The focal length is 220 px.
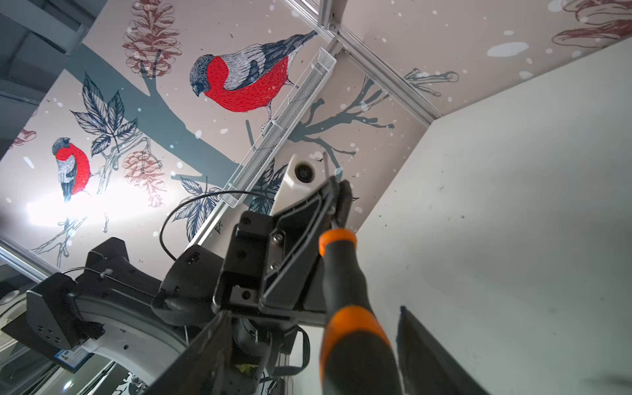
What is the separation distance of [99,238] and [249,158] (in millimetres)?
519

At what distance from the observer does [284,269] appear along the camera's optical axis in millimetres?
130

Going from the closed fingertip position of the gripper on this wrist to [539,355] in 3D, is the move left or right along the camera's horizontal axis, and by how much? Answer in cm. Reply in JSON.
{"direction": "right", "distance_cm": 17.2}

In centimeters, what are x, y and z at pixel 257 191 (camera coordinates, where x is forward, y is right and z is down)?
(68.9, -17.8, -0.8)

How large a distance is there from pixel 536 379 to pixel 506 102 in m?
0.402

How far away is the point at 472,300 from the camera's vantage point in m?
0.240

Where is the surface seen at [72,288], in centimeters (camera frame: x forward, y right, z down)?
(24.5, -26.9, 9.8)

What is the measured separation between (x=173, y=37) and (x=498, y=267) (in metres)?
0.892

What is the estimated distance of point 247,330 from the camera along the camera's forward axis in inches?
7.08

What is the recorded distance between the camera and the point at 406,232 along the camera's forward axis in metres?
0.426

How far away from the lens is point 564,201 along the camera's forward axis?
0.716 ft

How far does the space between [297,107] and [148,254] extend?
622mm

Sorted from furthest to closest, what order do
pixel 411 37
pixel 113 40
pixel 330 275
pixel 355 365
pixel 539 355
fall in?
pixel 113 40
pixel 411 37
pixel 539 355
pixel 330 275
pixel 355 365

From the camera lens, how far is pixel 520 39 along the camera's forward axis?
0.380 metres

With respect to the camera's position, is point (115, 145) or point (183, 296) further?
point (115, 145)

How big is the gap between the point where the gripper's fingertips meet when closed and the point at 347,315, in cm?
2.6

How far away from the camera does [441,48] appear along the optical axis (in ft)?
1.625

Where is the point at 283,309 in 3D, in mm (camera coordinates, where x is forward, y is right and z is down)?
(136, -19, 66)

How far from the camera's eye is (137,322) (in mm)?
242

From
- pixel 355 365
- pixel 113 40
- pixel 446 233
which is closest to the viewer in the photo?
pixel 355 365

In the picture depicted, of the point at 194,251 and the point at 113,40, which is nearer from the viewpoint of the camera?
the point at 194,251

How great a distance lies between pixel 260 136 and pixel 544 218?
60.5 centimetres

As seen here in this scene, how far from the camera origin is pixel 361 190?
0.709 meters

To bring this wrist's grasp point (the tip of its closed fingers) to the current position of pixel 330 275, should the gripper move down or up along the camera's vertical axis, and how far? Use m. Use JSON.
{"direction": "up", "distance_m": 0.020}

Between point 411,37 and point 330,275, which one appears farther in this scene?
point 411,37

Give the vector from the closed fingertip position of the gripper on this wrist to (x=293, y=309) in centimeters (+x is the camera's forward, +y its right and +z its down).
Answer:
(4.3, -1.2, 1.6)

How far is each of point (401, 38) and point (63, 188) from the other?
102.8 cm
